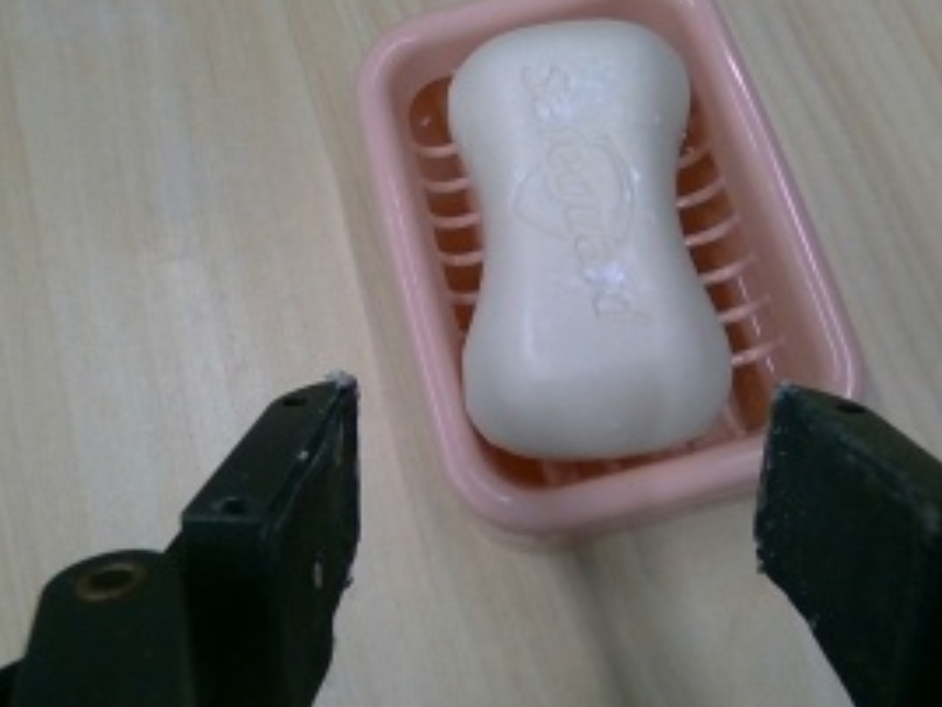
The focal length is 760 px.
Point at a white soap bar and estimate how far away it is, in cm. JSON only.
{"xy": [597, 344], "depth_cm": 13.1}
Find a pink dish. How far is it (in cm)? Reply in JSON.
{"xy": [541, 498], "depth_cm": 14.2}
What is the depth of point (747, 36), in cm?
19.9
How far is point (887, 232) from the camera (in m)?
0.182
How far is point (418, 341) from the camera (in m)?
0.152
